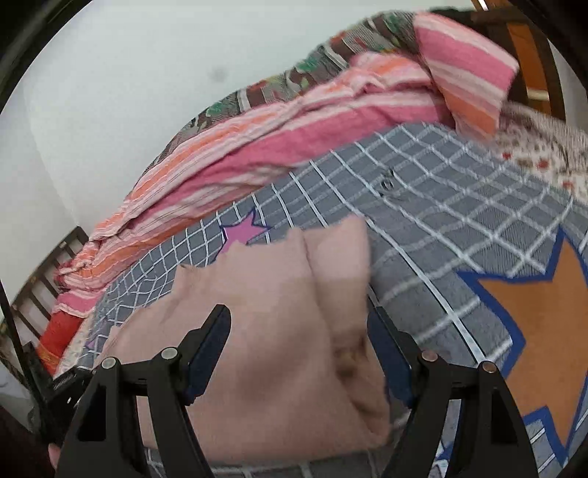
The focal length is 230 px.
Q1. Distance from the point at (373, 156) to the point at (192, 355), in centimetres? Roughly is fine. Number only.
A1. 37

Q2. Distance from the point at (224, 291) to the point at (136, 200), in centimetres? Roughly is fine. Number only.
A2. 45

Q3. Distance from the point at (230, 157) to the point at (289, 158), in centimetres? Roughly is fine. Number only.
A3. 12

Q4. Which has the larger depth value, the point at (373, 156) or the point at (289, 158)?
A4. point at (289, 158)

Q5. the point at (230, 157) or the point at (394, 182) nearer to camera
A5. point at (394, 182)

